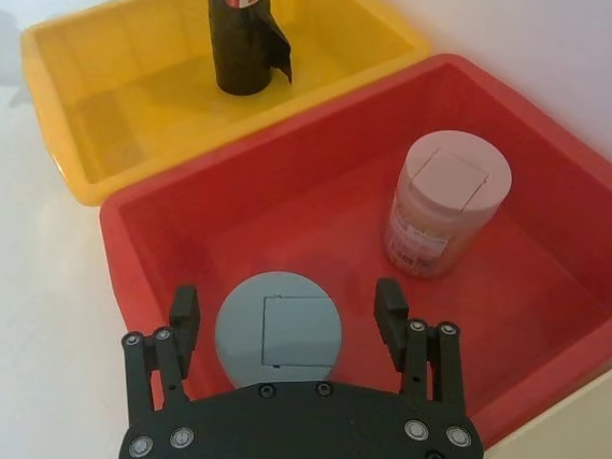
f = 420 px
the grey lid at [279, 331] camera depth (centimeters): 16
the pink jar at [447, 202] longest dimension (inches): 3
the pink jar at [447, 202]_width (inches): 2
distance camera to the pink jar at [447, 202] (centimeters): 19
